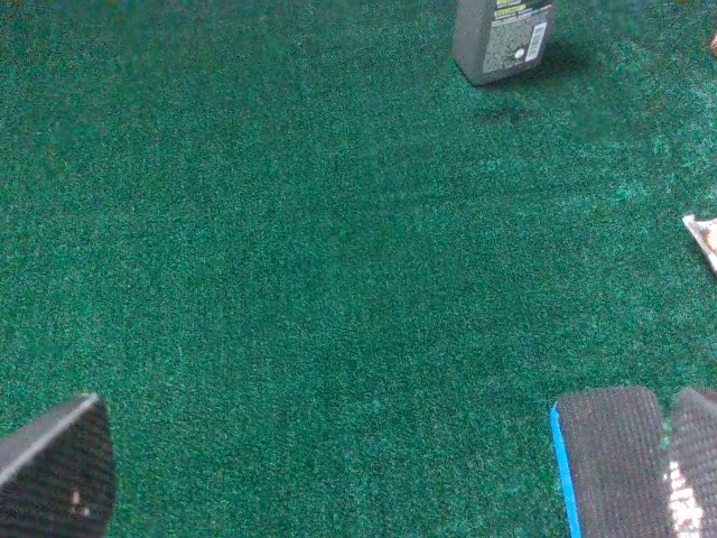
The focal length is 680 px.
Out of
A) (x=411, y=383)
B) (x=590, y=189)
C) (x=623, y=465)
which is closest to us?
(x=623, y=465)

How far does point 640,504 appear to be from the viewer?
33.2 cm

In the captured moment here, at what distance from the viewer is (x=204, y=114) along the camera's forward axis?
49.5 cm

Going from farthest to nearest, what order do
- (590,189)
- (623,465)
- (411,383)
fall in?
(590,189) > (411,383) > (623,465)

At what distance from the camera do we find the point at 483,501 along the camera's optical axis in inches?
13.86

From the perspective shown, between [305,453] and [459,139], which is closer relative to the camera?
[305,453]

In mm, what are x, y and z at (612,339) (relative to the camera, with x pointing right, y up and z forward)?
(148, -43, 400)

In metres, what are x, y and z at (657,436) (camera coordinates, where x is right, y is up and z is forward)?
(0.152, -0.087, 0.349)

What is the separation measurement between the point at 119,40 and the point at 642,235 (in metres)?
0.411

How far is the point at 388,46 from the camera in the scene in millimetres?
532

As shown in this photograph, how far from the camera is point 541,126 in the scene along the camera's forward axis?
488mm

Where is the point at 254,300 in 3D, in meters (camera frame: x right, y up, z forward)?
(-0.062, -0.021, 0.413)

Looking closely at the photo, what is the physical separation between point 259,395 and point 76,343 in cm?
11.2

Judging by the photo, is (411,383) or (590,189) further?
(590,189)

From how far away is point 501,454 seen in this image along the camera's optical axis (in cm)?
36.5

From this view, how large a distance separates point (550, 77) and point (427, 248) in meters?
0.182

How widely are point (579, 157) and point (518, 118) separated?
0.053m

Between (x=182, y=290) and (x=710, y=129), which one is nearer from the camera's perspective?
(x=182, y=290)

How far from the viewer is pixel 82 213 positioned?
0.448m

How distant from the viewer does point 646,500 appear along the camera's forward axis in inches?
13.12

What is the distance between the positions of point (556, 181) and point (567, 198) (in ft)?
0.053

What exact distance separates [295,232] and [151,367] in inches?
4.76

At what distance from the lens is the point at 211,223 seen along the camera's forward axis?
0.444 metres
